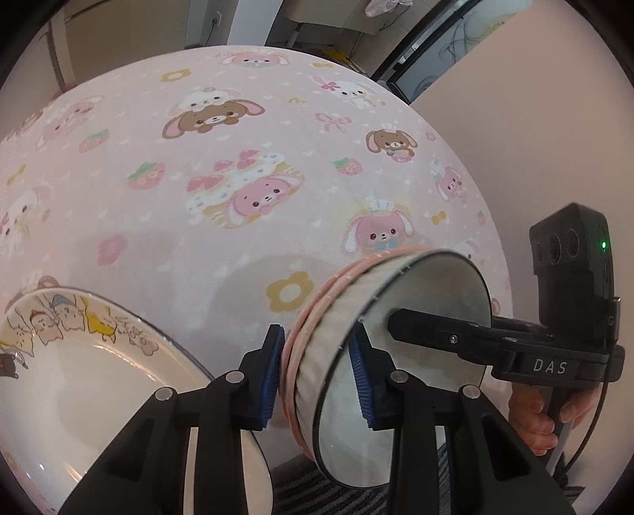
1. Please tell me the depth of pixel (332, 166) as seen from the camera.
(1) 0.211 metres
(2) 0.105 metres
1
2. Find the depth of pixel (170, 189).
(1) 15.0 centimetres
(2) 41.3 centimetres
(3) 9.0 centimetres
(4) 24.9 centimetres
1
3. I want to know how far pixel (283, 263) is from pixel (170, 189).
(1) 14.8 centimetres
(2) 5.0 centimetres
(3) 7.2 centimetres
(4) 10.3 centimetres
4
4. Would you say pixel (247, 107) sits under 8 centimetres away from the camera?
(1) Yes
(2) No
2
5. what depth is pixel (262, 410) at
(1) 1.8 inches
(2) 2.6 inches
2
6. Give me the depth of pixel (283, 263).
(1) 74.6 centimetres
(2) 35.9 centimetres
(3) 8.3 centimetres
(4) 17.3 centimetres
4
